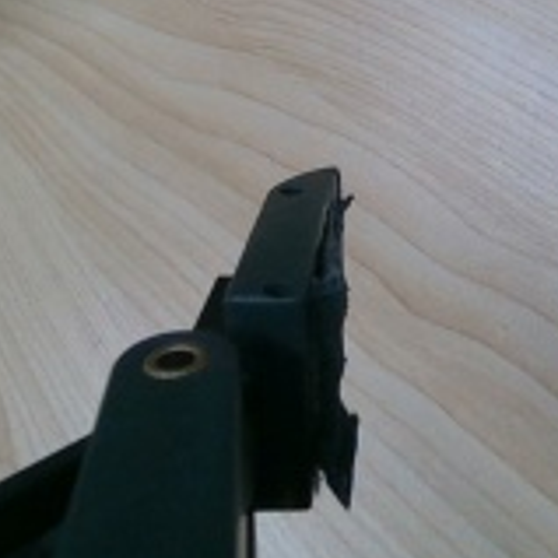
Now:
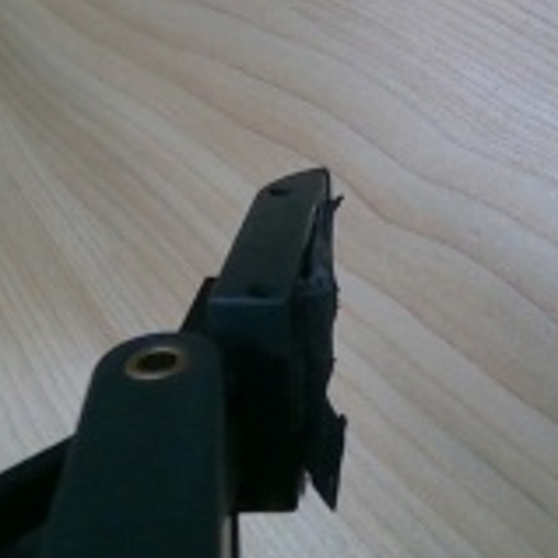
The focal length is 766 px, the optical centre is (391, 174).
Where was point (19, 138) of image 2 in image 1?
[58, 225]
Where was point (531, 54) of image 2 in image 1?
[553, 142]
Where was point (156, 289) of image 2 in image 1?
hidden
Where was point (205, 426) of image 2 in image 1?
on the gripper
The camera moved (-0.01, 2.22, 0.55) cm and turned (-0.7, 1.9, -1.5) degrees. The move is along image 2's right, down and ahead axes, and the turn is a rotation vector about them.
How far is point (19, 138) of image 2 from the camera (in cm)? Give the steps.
Same point in image 1: (58, 225)
Lens distortion: small
Without the rotation = (58, 225) rotated by (0.7, -1.9, 1.5) degrees = (26, 207)
Shift in y = 207 − 138 = 69 px
Pixels from centre = 207 − 174 = 33 px
Depth = (focal length × move down − pixels from centre × move ahead) ÷ shift = (766 × 2.22 − 33 × 0.55) ÷ 69 = (1700.52 − 18.15) ÷ 69 = 1682.37 ÷ 69 = 24.4 cm
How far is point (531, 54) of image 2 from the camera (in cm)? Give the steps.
Same point in image 1: (553, 142)
Lens distortion: small
Without the rotation = (553, 142) rotated by (0.7, -1.9, 1.5) degrees = (528, 137)
Shift in y = 137 − 54 = 83 px
Pixels from centre = 137 − 174 = -37 px
Depth = (focal length × move down − pixels from centre × move ahead) ÷ shift = (766 × 2.22 − (-37) × 0.55) ÷ 83 = (1700.52 − (-20.35)) ÷ 83 = 1720.87 ÷ 83 = 20.7 cm
